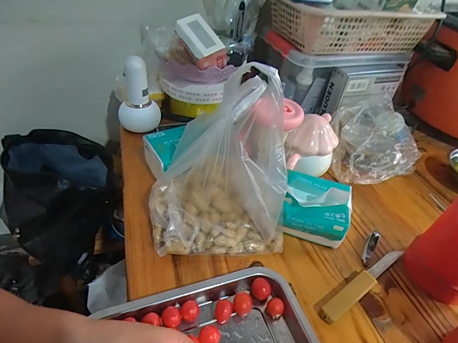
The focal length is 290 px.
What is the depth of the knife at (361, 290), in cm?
40.1
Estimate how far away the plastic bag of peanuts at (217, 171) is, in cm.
39.2
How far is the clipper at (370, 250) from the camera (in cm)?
44.9
